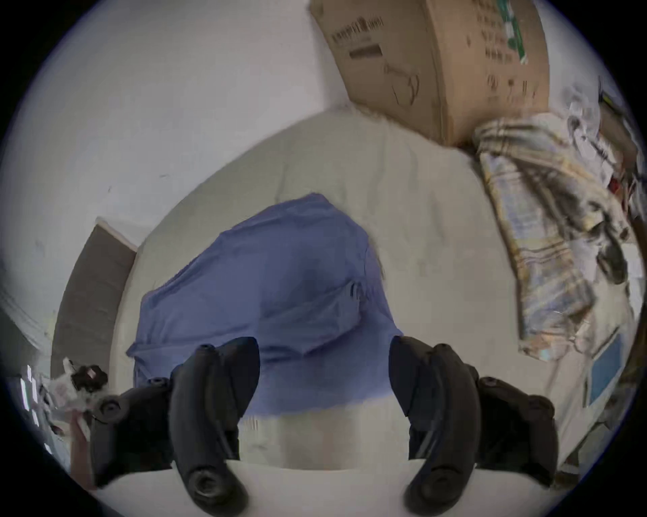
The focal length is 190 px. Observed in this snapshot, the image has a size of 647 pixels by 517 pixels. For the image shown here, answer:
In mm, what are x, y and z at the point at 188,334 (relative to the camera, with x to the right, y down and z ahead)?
(-247, 138, 277)

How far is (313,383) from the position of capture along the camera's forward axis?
18.3cm

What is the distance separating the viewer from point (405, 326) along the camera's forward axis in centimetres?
18.5

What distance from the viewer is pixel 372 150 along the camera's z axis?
1.190ft

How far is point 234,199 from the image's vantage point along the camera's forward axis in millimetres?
480

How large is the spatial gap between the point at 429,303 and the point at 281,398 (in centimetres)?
20.2

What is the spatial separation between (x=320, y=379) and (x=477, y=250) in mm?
242

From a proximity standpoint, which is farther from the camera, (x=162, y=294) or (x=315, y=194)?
(x=162, y=294)

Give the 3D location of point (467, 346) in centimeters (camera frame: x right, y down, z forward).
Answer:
(14.9, 9.2, 14.8)

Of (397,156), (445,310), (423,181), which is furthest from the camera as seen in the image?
(397,156)

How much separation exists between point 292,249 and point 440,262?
20.6cm

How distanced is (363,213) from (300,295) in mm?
152

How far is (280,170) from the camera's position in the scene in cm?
46.2

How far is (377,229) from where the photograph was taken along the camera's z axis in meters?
0.259

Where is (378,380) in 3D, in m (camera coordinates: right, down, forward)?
(0.056, 0.125, 0.165)

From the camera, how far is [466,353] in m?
0.145

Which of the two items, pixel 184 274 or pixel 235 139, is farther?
pixel 235 139

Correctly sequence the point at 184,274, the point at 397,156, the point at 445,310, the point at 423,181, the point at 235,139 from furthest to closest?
the point at 235,139
the point at 184,274
the point at 397,156
the point at 423,181
the point at 445,310

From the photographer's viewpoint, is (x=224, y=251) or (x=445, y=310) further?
(x=224, y=251)

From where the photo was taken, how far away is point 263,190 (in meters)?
0.438

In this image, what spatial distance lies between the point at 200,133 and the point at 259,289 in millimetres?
792

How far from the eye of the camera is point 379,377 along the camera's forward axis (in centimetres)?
16.6

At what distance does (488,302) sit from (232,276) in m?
0.374
